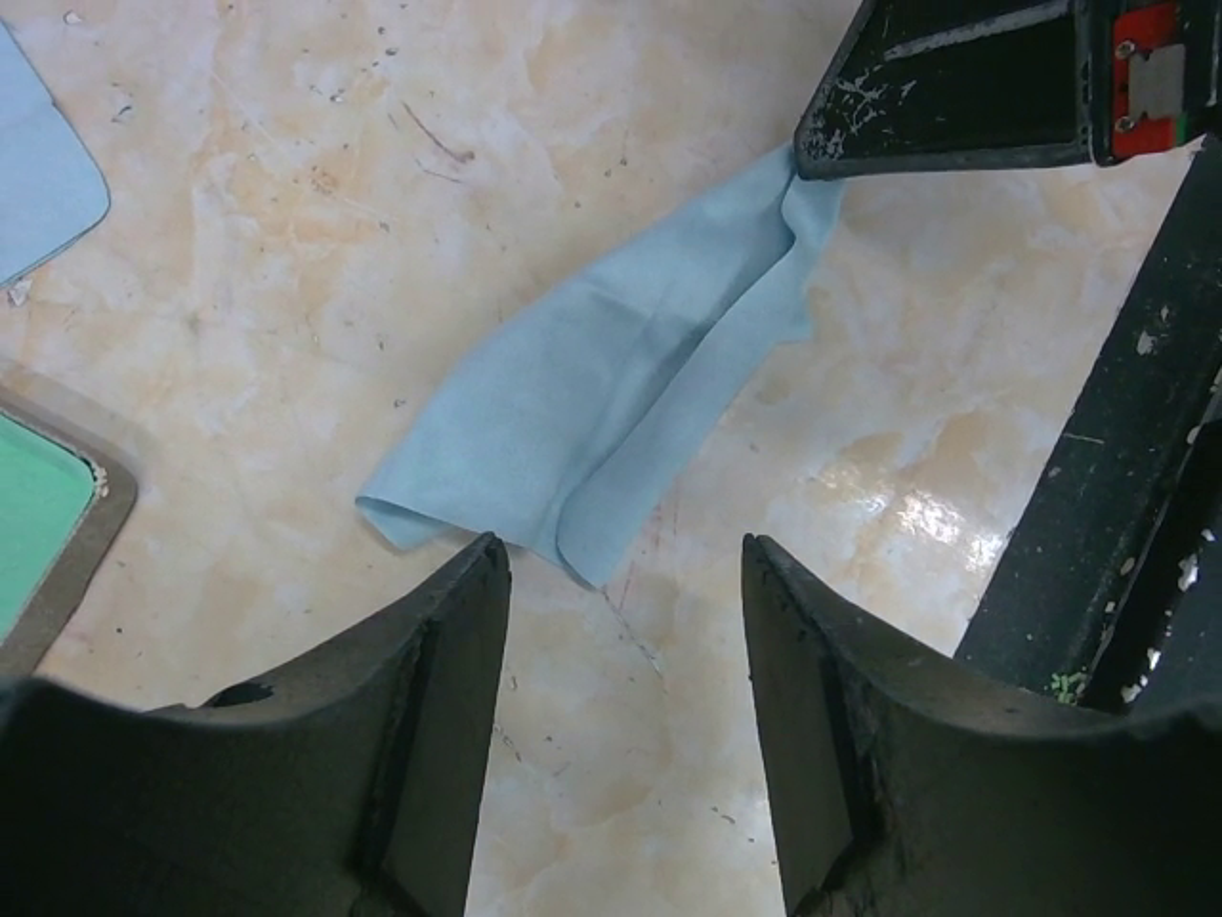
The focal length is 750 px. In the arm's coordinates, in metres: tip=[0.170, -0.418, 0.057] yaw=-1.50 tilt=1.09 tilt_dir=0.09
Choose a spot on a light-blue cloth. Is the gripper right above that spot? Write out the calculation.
Light-blue cloth: pixel (558, 434)
Spot straight below the gripper: (631, 571)
Offset right in the image ≈ -0.019 m
Offset up in the image ≈ 0.034 m
Image right, in the arm's axes = (cos(yaw), sin(yaw)) = (cos(-1.50), sin(-1.50)) = (0.071, -0.997)
Image up, in the arm's axes = (-sin(yaw), cos(yaw)) = (0.997, 0.071)
Move = offset right * image right + offset up * image up = -0.019 * (0.071, -0.997) + 0.034 * (0.997, 0.071) = (0.033, 0.021) m
Goal = tip + move = (0.170, -0.418) + (0.033, 0.021) = (0.203, -0.397) m
Distance to move = sqrt(0.033^2 + 0.021^2) = 0.039 m
Lined up (within 0.02 m)? 0.039 >= 0.02, so no
